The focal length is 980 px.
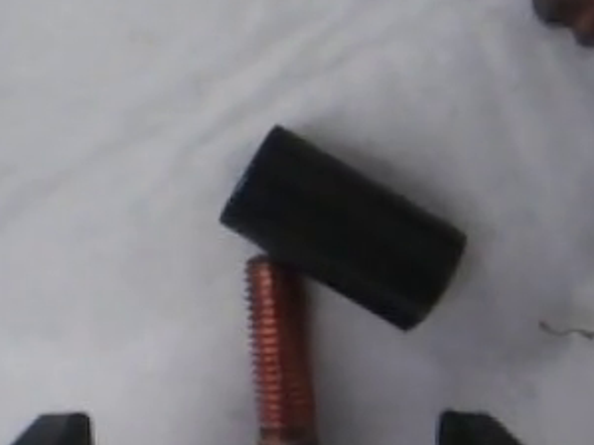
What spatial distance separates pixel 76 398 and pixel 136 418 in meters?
0.010

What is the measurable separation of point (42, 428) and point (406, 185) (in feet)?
0.224

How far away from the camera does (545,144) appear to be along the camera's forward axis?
150 millimetres

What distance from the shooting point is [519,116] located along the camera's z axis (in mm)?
149

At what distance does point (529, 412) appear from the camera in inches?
6.15

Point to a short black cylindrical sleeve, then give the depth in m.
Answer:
[342, 225], 0.142 m

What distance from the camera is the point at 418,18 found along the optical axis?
5.81 inches

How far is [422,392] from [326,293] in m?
0.022

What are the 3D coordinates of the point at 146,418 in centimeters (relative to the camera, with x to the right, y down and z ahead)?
(-2.4, 3.2, 15.7)

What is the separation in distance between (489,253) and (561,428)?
0.030 m

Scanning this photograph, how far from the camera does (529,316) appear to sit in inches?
6.06

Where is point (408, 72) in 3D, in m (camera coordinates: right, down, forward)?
(0.017, -0.023, 0.149)

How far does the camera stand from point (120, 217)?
0.153 metres

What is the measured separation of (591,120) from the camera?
0.490 feet

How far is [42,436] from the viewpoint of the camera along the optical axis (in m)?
0.107
